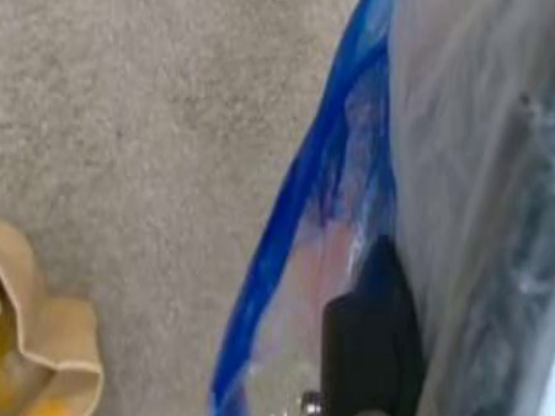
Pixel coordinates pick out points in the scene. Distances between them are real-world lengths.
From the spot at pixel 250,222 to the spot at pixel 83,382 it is one hundred thirty-five millimetres.
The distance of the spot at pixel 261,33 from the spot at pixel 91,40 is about one hundred eight millimetres.
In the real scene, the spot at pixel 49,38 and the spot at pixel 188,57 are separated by eighty-four millimetres, point to point.
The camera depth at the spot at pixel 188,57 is four hundred twelve millimetres.
